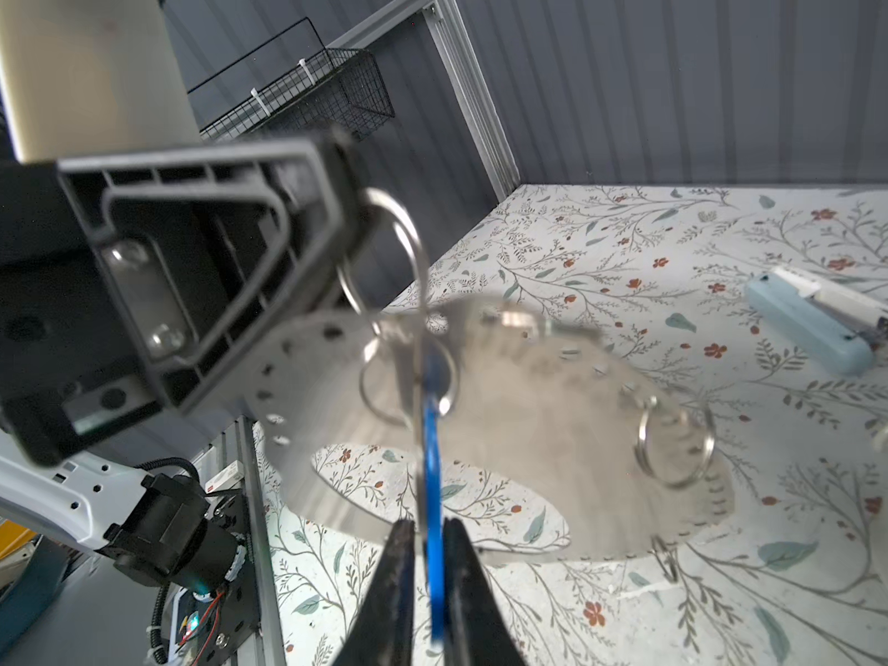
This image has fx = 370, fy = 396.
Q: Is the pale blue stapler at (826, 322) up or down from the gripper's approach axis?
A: Move down.
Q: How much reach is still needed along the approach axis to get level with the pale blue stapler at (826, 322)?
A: Still 18.9 cm.
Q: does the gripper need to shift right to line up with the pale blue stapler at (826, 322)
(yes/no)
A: Yes
